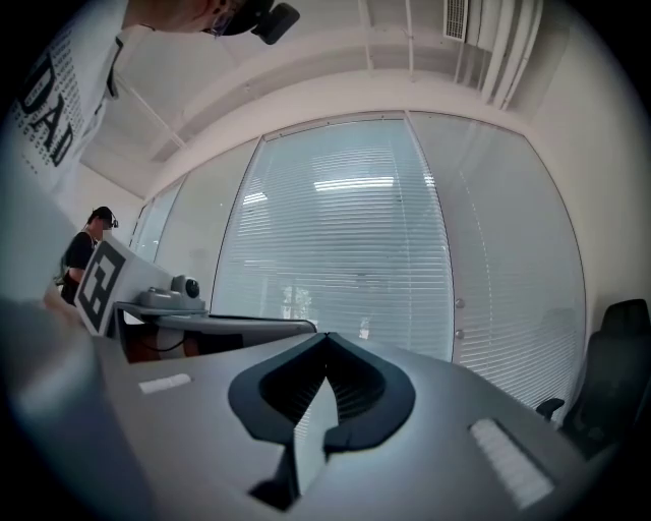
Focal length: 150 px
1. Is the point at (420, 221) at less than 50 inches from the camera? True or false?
true
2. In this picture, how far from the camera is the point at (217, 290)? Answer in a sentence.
The camera is 30.3 inches from the point at (217, 290).
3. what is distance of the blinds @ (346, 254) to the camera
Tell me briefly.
Looks like 25.3 inches.
